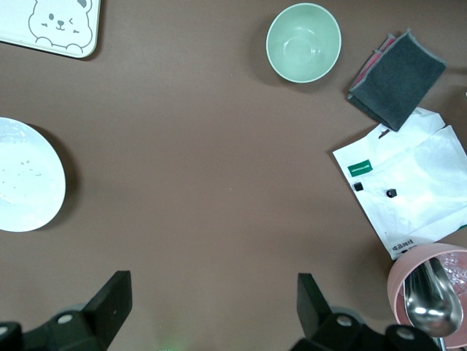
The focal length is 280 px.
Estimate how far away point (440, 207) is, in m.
0.55
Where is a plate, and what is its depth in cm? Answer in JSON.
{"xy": [33, 186], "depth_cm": 56.6}
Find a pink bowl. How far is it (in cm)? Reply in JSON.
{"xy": [416, 256], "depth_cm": 51.6}
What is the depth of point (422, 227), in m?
0.56
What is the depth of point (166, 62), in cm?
51.6
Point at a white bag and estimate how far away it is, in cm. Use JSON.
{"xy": [417, 162], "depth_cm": 53.8}
